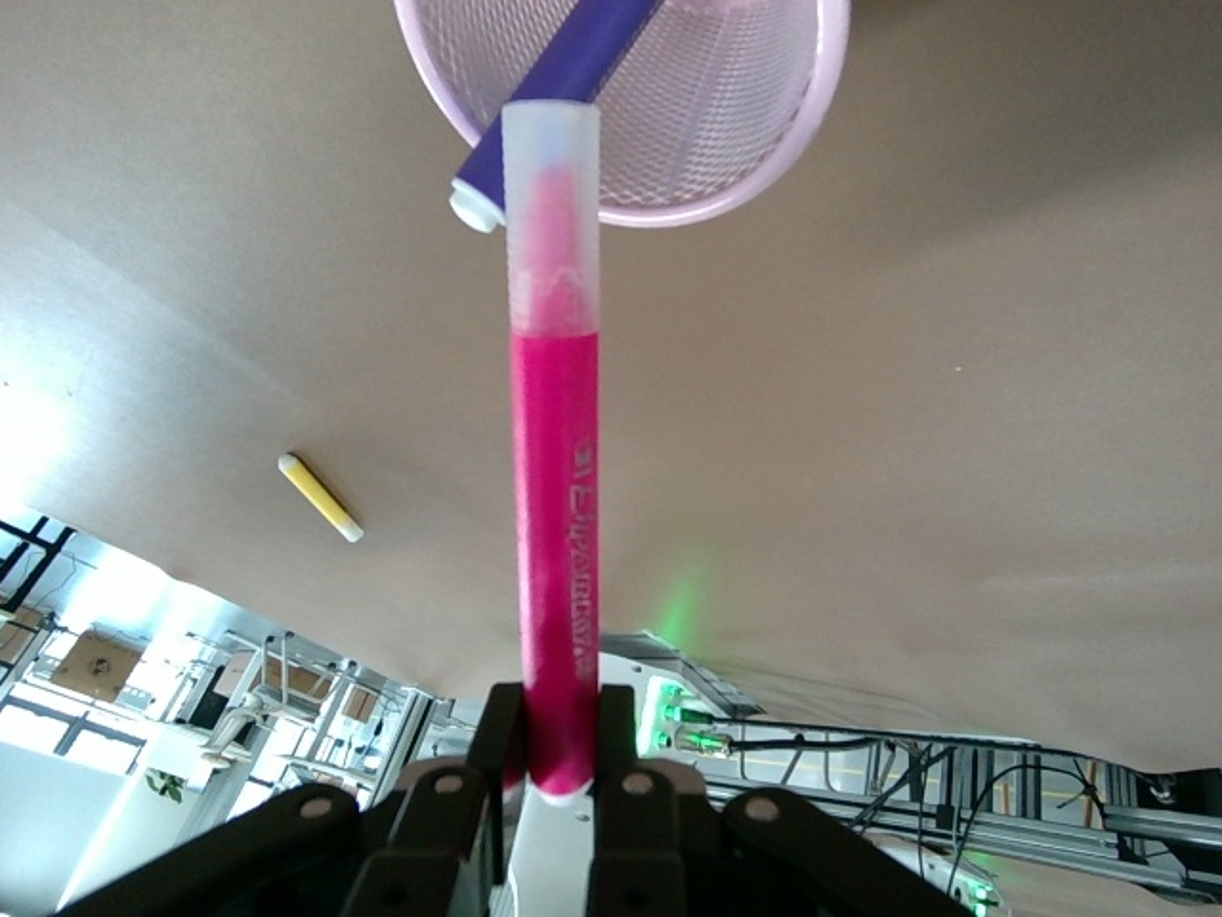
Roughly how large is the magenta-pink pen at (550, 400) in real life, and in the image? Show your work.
Actual size ≈ 12.7 cm
Endpoints: (550, 102), (550, 799)
Size in pixels = 799 - 102 = 697 px
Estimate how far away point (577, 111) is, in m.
0.112
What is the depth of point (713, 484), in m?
0.455
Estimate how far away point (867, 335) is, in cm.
31.7
